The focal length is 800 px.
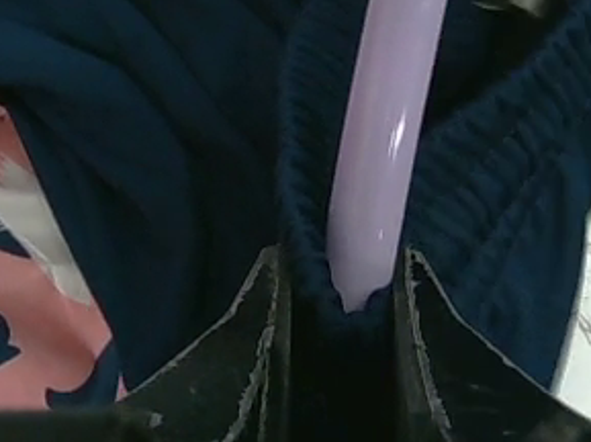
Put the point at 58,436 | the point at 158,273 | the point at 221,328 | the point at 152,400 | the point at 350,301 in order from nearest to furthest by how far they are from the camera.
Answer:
the point at 58,436 → the point at 152,400 → the point at 221,328 → the point at 350,301 → the point at 158,273

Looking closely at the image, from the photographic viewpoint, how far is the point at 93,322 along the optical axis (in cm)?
36.2

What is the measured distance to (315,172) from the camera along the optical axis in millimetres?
142

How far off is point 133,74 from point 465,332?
0.278 metres

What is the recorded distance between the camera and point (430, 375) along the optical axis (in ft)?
0.301

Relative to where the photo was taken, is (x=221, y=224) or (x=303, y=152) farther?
(x=221, y=224)

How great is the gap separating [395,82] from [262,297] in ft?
0.127

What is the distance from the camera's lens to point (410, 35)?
0.122m

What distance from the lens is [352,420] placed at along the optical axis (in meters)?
0.128

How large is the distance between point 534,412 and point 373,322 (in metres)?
0.047

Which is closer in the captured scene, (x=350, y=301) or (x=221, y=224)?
(x=350, y=301)

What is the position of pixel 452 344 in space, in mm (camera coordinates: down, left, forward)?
(15, -20, 99)

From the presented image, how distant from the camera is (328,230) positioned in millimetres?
131

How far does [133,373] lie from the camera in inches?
12.72

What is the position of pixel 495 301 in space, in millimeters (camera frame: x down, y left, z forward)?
(17, -43, 170)

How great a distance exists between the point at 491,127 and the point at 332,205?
4.2 centimetres

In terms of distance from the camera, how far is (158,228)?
0.333m
